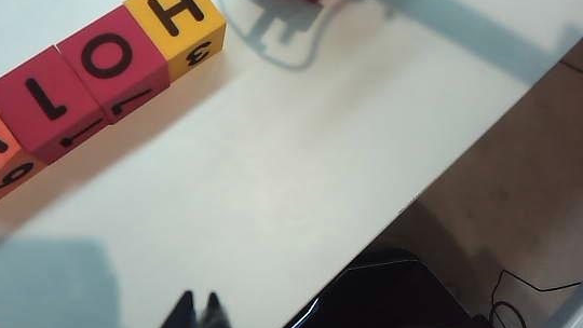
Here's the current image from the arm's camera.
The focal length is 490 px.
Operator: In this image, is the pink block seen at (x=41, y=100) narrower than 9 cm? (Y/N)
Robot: Y.
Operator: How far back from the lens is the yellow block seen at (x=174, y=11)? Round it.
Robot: 31 cm.
